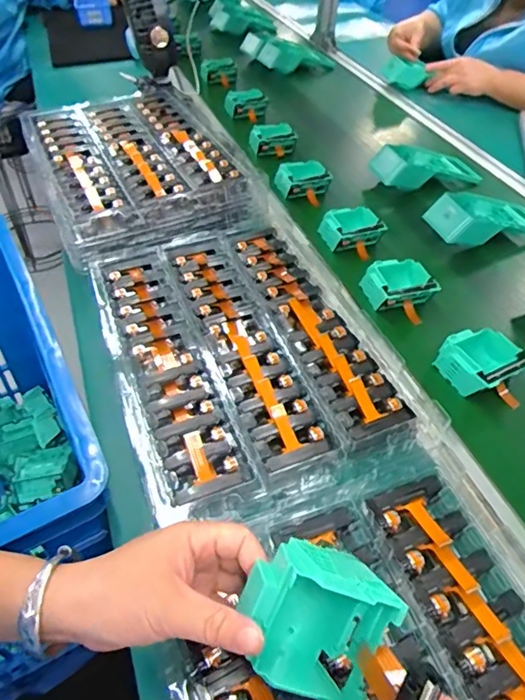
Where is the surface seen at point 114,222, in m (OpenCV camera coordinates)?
(-0.187, -0.162, 0.626)

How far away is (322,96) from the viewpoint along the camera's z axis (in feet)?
4.406

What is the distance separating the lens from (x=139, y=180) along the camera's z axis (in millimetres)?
678

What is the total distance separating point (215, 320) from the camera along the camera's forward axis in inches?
21.77

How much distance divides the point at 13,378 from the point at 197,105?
680 mm

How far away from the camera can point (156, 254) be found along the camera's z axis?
0.646m

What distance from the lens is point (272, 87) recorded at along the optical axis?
127.8 cm

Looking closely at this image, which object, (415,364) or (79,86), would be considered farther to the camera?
(79,86)

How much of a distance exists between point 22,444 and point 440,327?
64.7 centimetres

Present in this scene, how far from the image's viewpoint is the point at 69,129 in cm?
78.0

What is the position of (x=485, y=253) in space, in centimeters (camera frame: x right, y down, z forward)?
(33.5, -14.4, 74.0)

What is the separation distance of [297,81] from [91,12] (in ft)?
2.037

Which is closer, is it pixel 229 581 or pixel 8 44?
pixel 229 581

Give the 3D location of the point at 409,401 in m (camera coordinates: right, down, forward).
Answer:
(0.141, 0.050, 0.476)

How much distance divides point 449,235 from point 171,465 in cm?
53.0

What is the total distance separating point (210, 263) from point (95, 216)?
154mm

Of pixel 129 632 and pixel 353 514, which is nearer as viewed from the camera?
pixel 129 632

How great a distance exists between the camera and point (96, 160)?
71.6 cm

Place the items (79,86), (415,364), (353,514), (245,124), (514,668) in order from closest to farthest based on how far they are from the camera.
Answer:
(514,668) < (353,514) < (415,364) < (245,124) < (79,86)

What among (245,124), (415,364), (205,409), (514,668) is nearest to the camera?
(514,668)

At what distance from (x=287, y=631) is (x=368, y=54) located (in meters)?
1.626

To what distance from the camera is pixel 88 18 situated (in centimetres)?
136.5

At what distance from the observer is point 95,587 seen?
0.274 m
